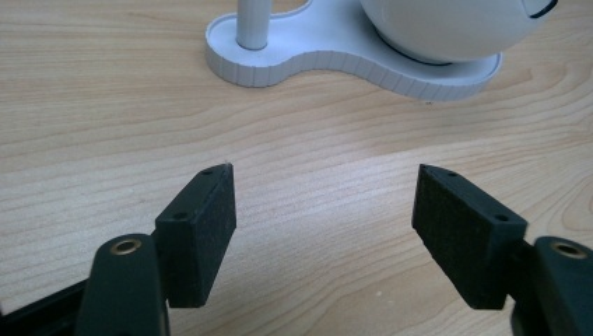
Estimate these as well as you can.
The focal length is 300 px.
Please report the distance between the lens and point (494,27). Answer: About 16.9 centimetres.
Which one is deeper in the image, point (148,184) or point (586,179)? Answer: Point (586,179).
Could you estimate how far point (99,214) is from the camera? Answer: About 13.2 centimetres.
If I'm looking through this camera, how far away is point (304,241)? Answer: About 14.5 centimetres.
